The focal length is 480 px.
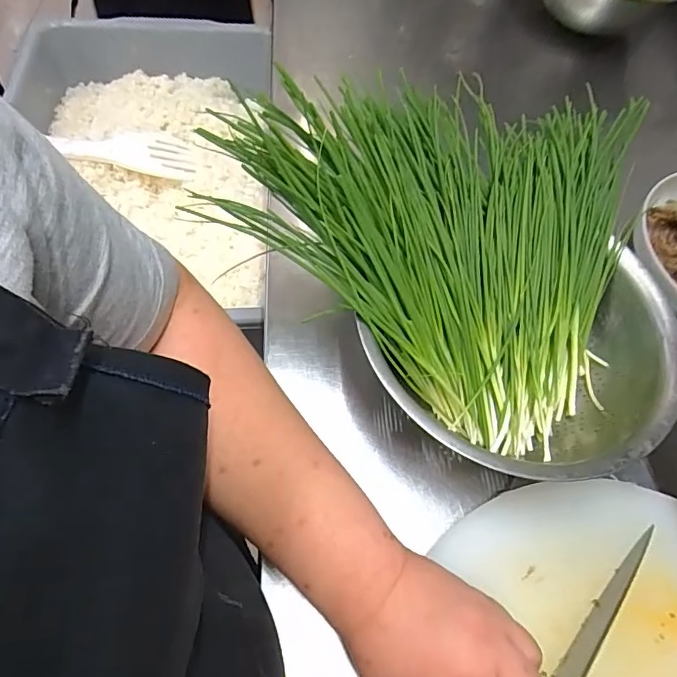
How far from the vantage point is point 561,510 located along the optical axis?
1.214 feet

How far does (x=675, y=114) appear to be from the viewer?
2.738 feet

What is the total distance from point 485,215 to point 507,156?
0.067 metres

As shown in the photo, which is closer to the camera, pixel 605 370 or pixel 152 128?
pixel 605 370

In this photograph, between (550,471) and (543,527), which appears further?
(543,527)

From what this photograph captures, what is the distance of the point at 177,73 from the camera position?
88.5cm

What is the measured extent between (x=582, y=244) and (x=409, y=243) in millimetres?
165

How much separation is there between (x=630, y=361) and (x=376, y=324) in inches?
8.81

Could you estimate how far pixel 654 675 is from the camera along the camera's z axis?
12.52 inches

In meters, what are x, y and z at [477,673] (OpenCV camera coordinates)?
(0.074, 0.179, 0.255)

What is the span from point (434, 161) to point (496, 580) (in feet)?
1.081

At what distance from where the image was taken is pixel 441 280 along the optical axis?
391 millimetres

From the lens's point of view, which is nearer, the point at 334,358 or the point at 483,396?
the point at 483,396

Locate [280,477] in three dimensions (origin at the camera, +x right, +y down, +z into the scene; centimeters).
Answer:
(-3.6, 8.5, 29.3)

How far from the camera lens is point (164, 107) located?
80.2 centimetres

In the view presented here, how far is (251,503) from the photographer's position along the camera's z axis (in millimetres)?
292

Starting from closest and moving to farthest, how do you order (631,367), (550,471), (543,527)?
(550,471)
(543,527)
(631,367)

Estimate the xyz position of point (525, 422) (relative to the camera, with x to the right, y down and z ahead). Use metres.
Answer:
(0.148, 0.067, 0.379)

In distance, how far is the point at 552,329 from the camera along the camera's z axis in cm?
40.6

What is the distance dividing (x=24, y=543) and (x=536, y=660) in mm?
292

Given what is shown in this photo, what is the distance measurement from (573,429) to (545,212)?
190 millimetres

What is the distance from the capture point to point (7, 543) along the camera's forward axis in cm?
11.3

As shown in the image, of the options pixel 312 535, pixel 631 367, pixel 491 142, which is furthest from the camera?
pixel 491 142
